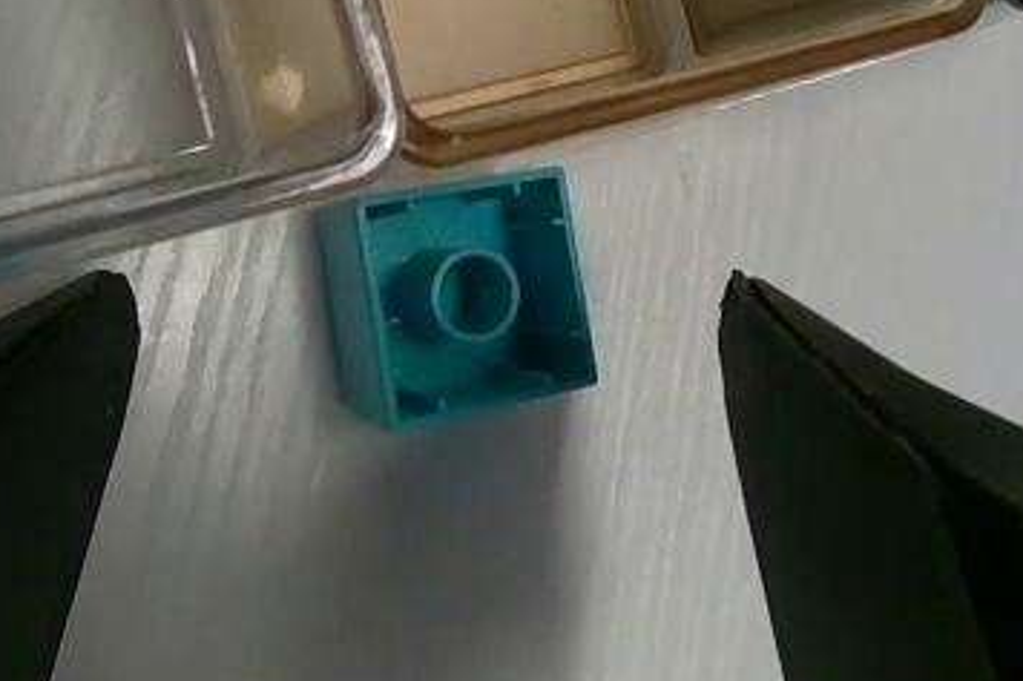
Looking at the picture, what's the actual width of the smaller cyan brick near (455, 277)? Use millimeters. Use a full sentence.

The width across the smaller cyan brick near (455, 277) works out to 35 mm.

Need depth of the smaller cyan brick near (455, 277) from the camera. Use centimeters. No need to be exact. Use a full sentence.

The camera is separated from the smaller cyan brick near (455, 277) by 16 cm.

